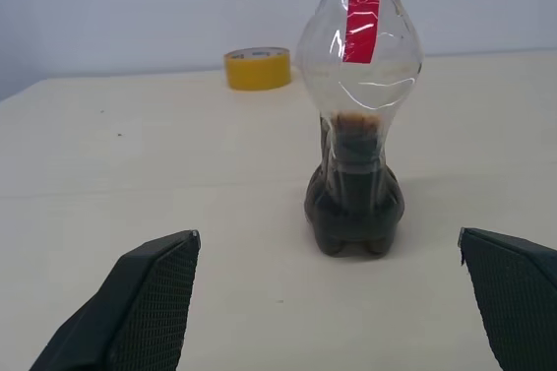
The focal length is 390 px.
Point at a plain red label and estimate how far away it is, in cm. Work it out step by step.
Position in the image: (362, 15)
Endpoints: (346, 13), (378, 16)
Apparent size = √((378 − 346)² + (16 − 13)²) = 32 px
Physical size ≈ 1.2 cm
Distance from the camera = focal length × physical size / apparent size = 390 × 1.2 / 32 = 14.6 cm
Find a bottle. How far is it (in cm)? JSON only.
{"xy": [359, 115], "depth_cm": 17.0}
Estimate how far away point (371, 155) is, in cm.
18.2
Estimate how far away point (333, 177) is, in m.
0.193
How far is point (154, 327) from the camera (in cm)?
7.2
